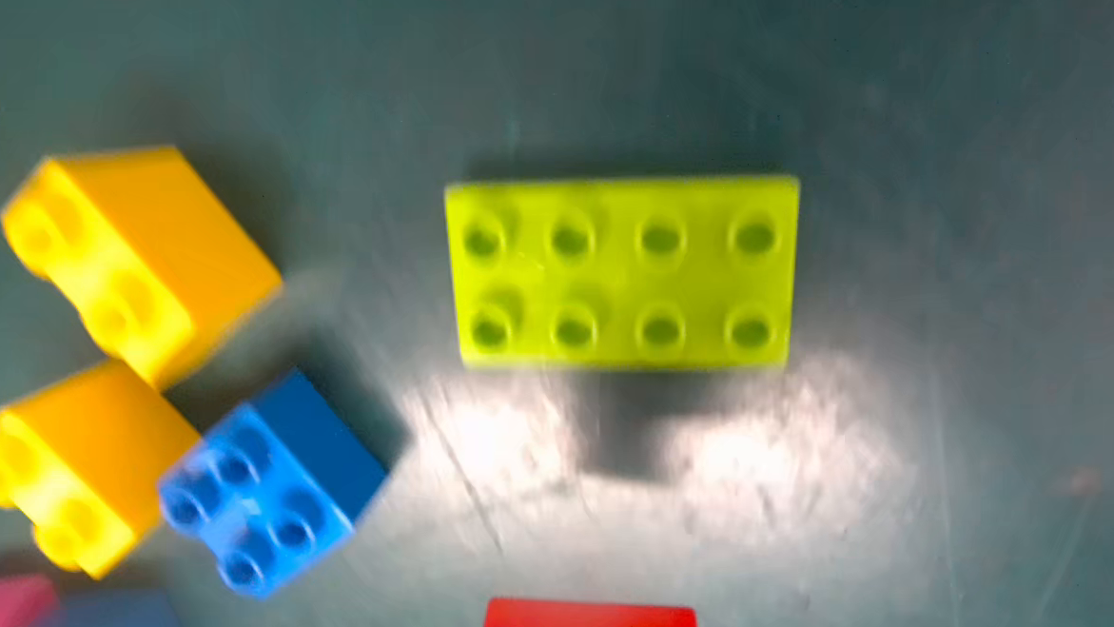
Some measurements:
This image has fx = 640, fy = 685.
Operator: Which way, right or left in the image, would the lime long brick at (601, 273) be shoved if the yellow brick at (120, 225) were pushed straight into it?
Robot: right
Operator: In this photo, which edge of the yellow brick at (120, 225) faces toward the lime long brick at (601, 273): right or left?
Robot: right
